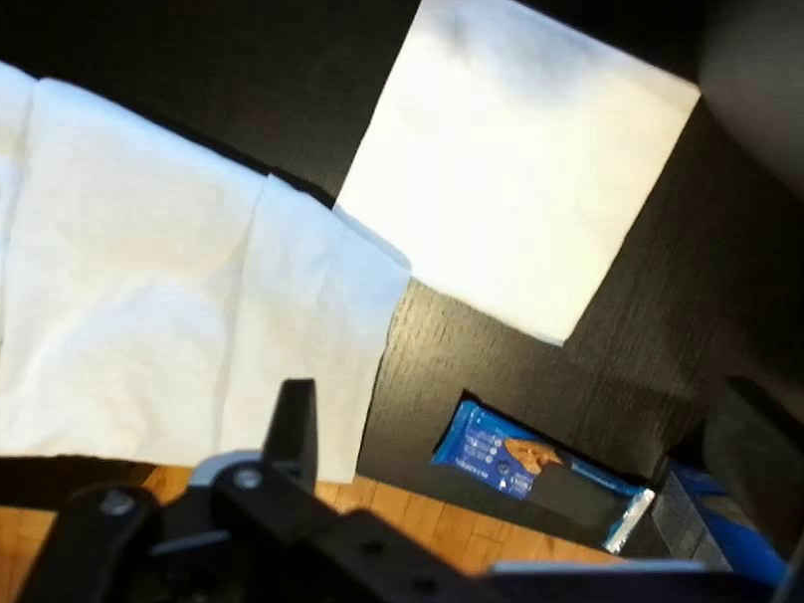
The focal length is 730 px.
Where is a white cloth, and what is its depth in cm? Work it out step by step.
Location: (527, 123)
Edges: (444, 293), (569, 28)
Size in pixels = sqrt((569 - 444)^2 + (293 - 28)^2) = 293 px
True size: about 16.8 cm
Distance from the camera = focal length * true size / size in pixels = 730 * 16.8 / 293 = 41.9 cm
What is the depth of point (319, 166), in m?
0.442
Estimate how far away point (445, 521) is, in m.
1.369
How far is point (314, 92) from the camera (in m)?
0.430
